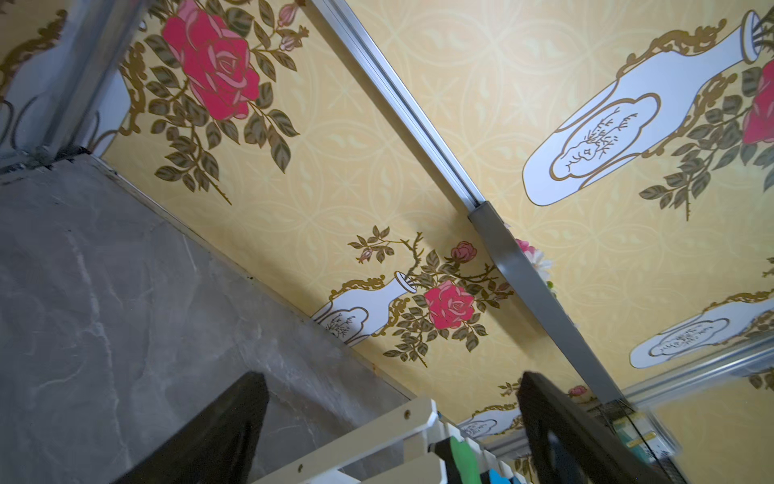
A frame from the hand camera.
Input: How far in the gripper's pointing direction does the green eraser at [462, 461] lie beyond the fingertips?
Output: Looks like 3.5 cm.
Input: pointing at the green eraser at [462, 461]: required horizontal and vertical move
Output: Adjust 5.0 cm right and 12.1 cm down.
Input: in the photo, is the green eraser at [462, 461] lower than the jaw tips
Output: Yes.
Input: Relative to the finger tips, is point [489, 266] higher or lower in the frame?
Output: Point [489, 266] is higher in the frame.
